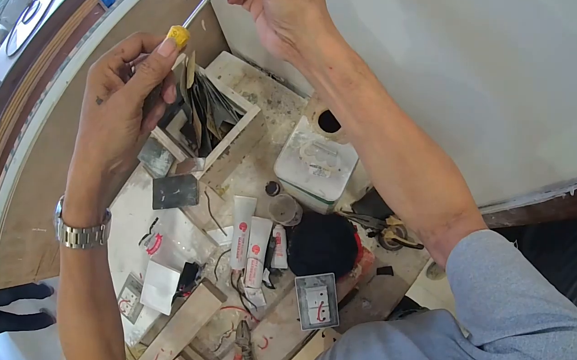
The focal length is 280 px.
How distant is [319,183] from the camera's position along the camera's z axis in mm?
403

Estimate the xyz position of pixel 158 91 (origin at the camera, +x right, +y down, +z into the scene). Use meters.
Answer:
(-0.123, -0.081, 0.232)

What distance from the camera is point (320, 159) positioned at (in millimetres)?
411

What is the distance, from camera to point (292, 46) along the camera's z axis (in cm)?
23.5

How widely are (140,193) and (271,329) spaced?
1.469 feet

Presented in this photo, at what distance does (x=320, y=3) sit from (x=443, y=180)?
219 mm

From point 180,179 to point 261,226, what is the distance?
23.0 centimetres

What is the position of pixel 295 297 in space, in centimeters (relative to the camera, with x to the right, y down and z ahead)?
(1.2, 24.3, 54.4)

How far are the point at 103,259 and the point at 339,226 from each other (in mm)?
450

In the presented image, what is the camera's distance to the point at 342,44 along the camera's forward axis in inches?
8.94

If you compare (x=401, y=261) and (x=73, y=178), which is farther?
(x=401, y=261)

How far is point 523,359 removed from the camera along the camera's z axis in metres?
0.119

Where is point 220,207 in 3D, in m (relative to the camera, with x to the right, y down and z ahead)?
(-0.164, 0.067, 0.655)

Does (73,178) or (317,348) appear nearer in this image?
(73,178)

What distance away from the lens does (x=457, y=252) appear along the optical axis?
0.242 metres

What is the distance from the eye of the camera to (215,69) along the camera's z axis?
2.406ft

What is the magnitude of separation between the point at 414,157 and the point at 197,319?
55.7cm

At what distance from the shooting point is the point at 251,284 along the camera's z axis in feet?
1.912

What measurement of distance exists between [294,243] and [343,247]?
0.355 feet

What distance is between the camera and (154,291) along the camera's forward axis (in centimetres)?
55.0
